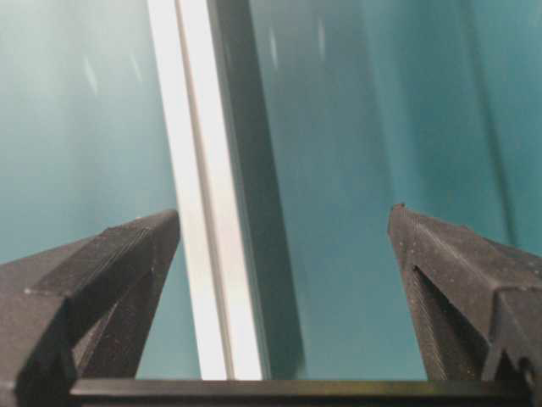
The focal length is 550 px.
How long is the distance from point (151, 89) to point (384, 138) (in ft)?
0.498

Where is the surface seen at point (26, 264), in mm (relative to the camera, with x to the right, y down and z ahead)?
(-44, 10, 101)

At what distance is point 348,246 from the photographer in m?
0.337

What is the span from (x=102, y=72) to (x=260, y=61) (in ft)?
0.336

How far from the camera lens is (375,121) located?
0.347 meters

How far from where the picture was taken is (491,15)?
0.353 meters

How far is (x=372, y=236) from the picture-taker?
1.108 feet

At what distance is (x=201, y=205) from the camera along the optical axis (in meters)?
0.340

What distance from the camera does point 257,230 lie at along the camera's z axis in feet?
1.115

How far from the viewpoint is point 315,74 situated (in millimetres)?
351

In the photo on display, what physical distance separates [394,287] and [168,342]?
0.140 m

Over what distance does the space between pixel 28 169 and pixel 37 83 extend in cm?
5.7

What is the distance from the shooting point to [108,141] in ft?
1.144

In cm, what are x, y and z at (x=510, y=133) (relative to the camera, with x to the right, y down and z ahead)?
(15.1, -4.9, 34.3)

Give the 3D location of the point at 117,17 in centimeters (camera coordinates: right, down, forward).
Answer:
(-9.8, -12.7, 36.0)

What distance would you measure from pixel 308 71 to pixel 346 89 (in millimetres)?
27

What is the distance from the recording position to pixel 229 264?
0.337 metres

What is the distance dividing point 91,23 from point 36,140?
0.085m
